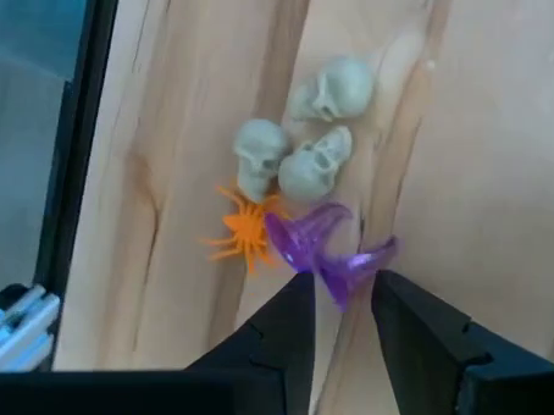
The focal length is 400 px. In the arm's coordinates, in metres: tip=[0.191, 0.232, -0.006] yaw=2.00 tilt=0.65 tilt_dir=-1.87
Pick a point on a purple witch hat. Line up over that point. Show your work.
Purple witch hat: at (300, 236)
Where the gripper would land: (357, 286)
Error right in the image ≈ -0.017 m
Error up in the image ≈ 0.014 m
Image right, in the arm's axes = (cos(yaw), sin(yaw)) = (cos(2.00), sin(2.00)) = (-0.416, 0.909)
Image up, in the arm's axes = (-sin(yaw), cos(yaw)) = (-0.909, -0.416)
Move = error right * image right + error up * image up = -0.017 * (-0.416, 0.909) + 0.014 * (-0.909, -0.416) = (-0.006, -0.021) m
Goal = tip + move = (0.191, 0.232) + (-0.006, -0.021) = (0.185, 0.211) m
Length of the move = sqrt((-0.006)^2 + (-0.021)^2) = 0.022 m
Already lined up (within 0.02 m)? 0.022 >= 0.02, so no
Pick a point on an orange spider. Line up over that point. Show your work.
Orange spider: at (243, 221)
Where the gripper would land: (357, 286)
Error right in the image ≈ -0.039 m
Error up in the image ≈ 0.019 m
Image right, in the arm's axes = (cos(yaw), sin(yaw)) = (cos(2.00), sin(2.00)) = (-0.416, 0.909)
Image up, in the arm's axes = (-sin(yaw), cos(yaw)) = (-0.909, -0.416)
Move = error right * image right + error up * image up = -0.039 * (-0.416, 0.909) + 0.019 * (-0.909, -0.416) = (-0.001, -0.043) m
Goal = tip + move = (0.191, 0.232) + (-0.001, -0.043) = (0.190, 0.189) m
Length of the move = sqrt((-0.001)^2 + (-0.043)^2) = 0.043 m
Already lined up (within 0.02 m)? 0.043 >= 0.02, so no
